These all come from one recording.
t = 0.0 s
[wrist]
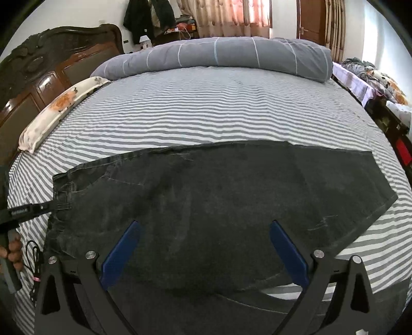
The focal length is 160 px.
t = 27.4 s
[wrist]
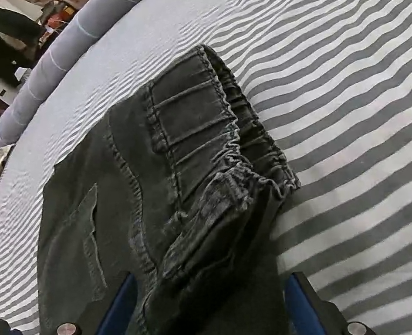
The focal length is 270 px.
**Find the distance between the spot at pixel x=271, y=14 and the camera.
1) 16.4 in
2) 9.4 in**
2

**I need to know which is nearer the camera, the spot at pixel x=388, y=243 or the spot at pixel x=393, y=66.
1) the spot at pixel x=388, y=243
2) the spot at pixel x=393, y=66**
1

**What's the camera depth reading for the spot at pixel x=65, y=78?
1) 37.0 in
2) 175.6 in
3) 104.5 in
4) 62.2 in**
1

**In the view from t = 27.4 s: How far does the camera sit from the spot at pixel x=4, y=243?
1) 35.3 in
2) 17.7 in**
2

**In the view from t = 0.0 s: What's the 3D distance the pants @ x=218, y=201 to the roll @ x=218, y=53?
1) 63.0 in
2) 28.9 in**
2

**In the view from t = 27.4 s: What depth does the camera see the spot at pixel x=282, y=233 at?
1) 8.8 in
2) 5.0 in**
2

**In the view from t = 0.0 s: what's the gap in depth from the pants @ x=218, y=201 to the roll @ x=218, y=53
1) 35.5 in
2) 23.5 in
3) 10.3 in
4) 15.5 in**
4

